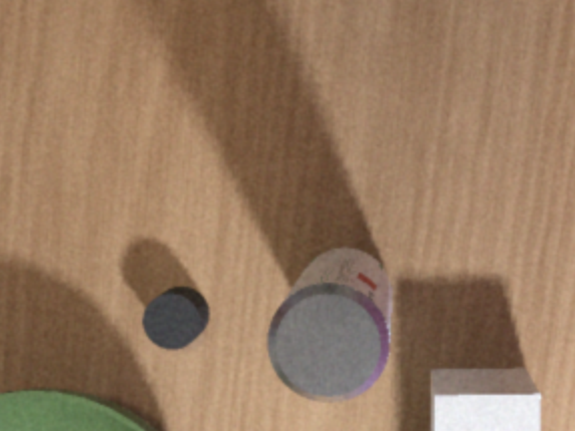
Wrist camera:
For this image, determine the depth of the can at (333, 327). Use mm.
Looking through the camera, the can at (333, 327) is about 385 mm away.
What is the depth value of the cap at (175, 317)? Use mm.
From the lens, the cap at (175, 317) is about 505 mm away.
how far is it the spot at (83, 97) to the cap at (175, 317)
Use mm.
Going straight from the spot at (83, 97) to the cap at (175, 317) covers 132 mm.
What's the spatial distance between the spot at (57, 237) and the can at (333, 327)? Use mm.
A straight line from the spot at (57, 237) to the can at (333, 327) would be 213 mm long.
If I'm looking through this camera, how far away is the spot at (463, 339)? Use mm.
The spot at (463, 339) sits 513 mm from the camera.
